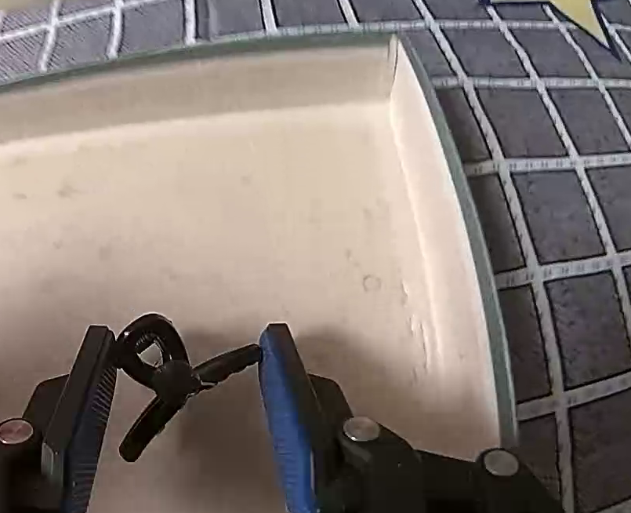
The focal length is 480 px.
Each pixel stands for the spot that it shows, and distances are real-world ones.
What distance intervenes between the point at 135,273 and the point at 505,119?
15.6 centimetres

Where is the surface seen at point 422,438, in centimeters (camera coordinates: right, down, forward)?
(3.3, 5.2, 13.1)

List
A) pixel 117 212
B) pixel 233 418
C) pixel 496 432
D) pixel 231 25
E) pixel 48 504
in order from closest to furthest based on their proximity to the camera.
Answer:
1. pixel 48 504
2. pixel 496 432
3. pixel 233 418
4. pixel 117 212
5. pixel 231 25

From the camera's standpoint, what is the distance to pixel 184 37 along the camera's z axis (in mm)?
206

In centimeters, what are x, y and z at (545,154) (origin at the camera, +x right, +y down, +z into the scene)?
(9.6, -3.8, 17.7)

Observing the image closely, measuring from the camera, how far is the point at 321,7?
0.702 feet

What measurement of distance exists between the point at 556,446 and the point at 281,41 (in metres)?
0.161

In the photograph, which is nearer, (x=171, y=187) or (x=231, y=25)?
(x=171, y=187)

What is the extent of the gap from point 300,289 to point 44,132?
0.394ft

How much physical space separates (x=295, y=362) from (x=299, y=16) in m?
0.175

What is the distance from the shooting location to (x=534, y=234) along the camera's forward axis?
16.2 centimetres

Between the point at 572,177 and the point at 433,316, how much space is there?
87 millimetres

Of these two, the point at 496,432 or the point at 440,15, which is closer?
the point at 496,432

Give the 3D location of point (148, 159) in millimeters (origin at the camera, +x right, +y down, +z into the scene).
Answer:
(-61, -36, 168)

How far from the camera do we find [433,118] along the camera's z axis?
0.461ft

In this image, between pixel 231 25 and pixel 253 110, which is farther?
pixel 231 25

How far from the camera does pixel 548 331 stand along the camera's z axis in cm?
14.7

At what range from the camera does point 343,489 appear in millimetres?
71

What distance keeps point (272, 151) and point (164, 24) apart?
102mm

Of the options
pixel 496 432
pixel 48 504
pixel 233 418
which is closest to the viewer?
pixel 48 504

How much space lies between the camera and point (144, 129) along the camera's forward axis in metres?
0.173

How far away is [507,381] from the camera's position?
0.109 meters

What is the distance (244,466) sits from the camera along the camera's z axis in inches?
4.93
